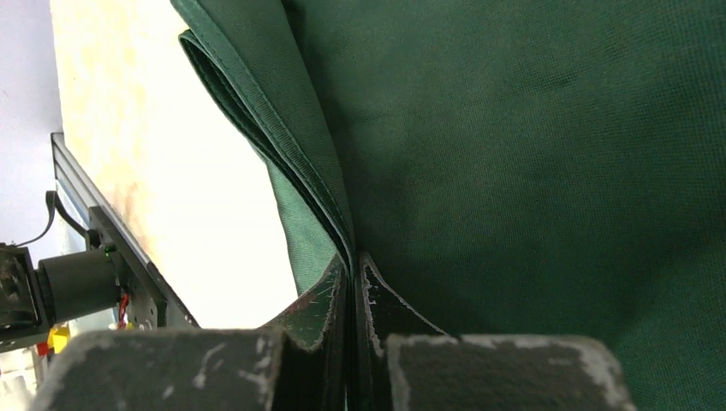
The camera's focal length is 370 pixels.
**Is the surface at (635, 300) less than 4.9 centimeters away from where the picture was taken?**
no

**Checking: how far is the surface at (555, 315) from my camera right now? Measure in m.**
0.110

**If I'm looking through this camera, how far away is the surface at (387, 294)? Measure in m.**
0.099

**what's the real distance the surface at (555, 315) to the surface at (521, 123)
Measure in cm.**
5.8

